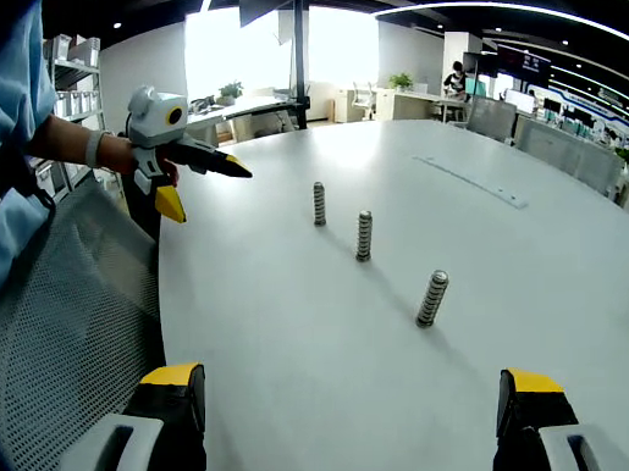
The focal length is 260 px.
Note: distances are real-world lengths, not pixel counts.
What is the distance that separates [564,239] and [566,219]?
112 millimetres

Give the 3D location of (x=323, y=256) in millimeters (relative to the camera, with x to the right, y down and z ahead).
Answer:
(10, 25, 299)

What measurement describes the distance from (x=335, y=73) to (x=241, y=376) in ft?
16.515

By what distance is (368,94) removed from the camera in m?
4.020

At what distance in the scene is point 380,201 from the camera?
0.402 m

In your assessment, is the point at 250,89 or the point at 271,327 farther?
the point at 250,89

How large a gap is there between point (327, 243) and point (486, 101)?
2.599 meters

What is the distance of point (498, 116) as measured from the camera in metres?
1.795

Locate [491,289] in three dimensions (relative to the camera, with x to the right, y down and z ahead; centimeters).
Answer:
(19.2, 5.8, 23.1)

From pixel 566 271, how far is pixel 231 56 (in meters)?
4.648

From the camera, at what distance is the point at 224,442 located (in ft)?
0.437

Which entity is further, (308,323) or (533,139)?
(533,139)

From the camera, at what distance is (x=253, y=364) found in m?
0.190

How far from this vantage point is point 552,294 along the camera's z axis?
20.8cm

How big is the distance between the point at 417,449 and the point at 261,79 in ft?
15.129

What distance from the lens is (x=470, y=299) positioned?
226mm

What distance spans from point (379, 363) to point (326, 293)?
89 millimetres

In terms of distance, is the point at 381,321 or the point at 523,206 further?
the point at 523,206

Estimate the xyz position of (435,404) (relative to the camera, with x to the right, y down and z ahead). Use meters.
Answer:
(0.086, 0.124, 0.146)

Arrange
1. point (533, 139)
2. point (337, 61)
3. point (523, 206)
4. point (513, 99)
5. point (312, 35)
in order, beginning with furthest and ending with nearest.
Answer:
point (337, 61) → point (312, 35) → point (513, 99) → point (533, 139) → point (523, 206)

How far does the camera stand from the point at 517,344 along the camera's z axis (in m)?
0.171

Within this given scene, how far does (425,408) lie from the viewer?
14.6 centimetres

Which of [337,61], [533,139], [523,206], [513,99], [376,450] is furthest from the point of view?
[337,61]
